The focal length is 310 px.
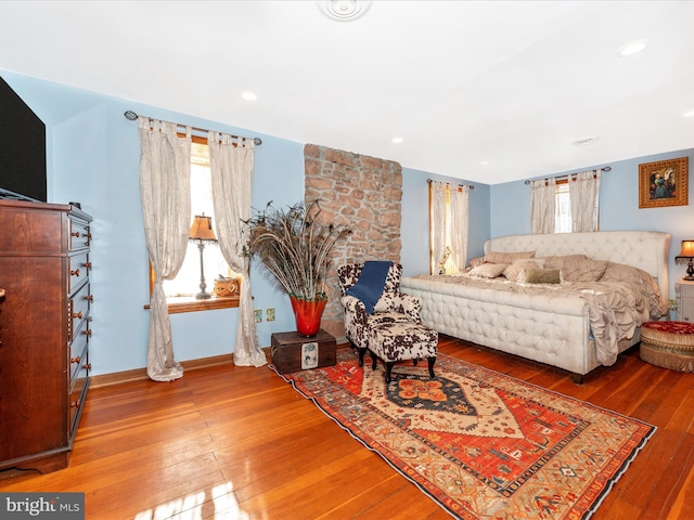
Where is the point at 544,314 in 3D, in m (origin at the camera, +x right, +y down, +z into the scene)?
(1.80, 0.50, 2.85)

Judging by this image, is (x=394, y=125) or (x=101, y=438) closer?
(x=101, y=438)

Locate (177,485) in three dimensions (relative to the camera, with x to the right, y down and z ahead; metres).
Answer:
(-0.83, 1.11, 1.54)

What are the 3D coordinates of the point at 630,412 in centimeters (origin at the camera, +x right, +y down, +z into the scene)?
(199, 107, 221)

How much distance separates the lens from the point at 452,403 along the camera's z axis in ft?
7.66

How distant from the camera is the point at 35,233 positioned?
1.54 m

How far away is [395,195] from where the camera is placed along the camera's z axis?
4.45m

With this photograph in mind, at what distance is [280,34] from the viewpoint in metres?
1.83

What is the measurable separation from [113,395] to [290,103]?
277 cm

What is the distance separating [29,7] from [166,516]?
2605 millimetres

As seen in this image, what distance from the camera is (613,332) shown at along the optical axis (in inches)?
108

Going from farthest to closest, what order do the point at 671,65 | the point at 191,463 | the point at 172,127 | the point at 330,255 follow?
the point at 330,255, the point at 172,127, the point at 671,65, the point at 191,463

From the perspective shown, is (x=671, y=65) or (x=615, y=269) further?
(x=615, y=269)

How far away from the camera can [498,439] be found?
190cm

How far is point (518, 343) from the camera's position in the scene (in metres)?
3.05

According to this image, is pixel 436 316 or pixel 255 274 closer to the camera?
pixel 255 274

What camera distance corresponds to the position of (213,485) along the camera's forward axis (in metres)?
1.54

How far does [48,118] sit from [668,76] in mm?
4623

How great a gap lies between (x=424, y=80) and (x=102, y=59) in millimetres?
2218

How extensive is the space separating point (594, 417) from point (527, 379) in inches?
26.2

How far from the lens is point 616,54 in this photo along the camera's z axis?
2020 millimetres

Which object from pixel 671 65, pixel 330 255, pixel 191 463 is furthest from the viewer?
pixel 330 255

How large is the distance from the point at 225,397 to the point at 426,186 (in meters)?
3.98
